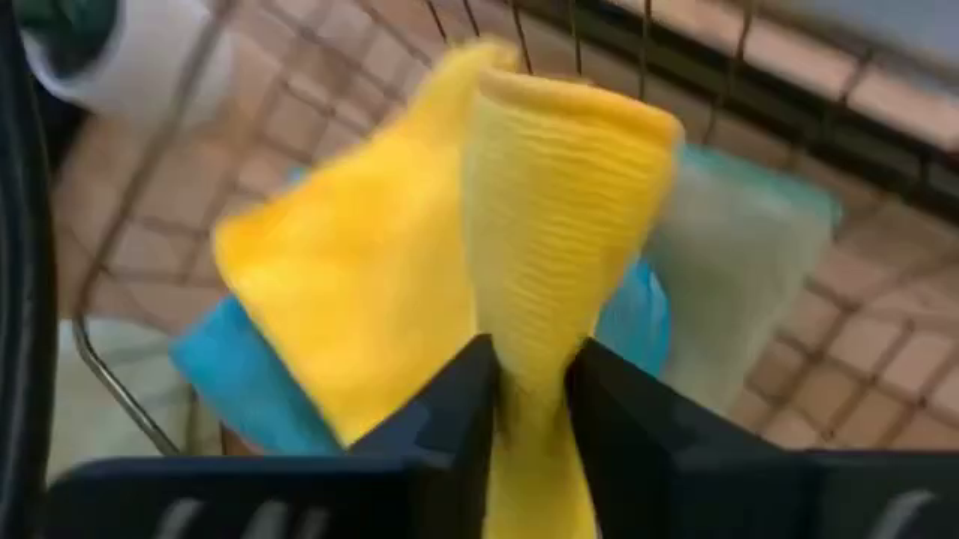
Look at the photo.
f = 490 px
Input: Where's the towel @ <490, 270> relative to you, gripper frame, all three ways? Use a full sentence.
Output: Expressed in the hand's own frame, the displacement to the towel @ <490, 270> is 10 millimetres left, 23 millimetres up and 9 millimetres back.
